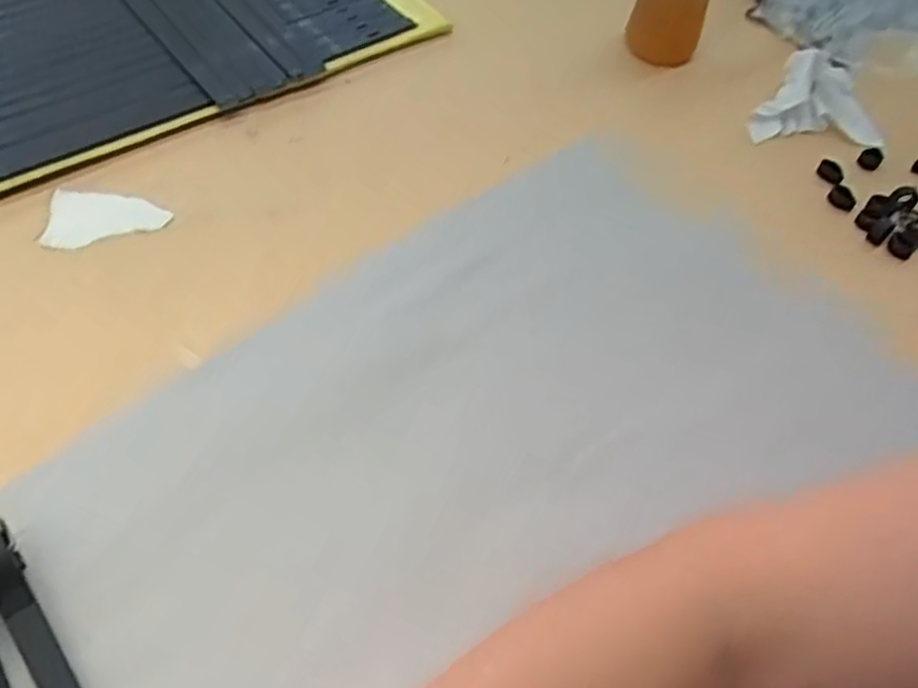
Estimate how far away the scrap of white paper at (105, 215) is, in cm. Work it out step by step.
Opposite edges: (49, 208), (173, 218)
True span: about 8.6 cm
Span in pixels = sqrt((173 - 49)^2 + (218 - 208)^2) = 124 px
Focal length: about 720 px
Depth = focal length * true span / span in pixels = 720 * 8.6 / 124 = 49.9 cm
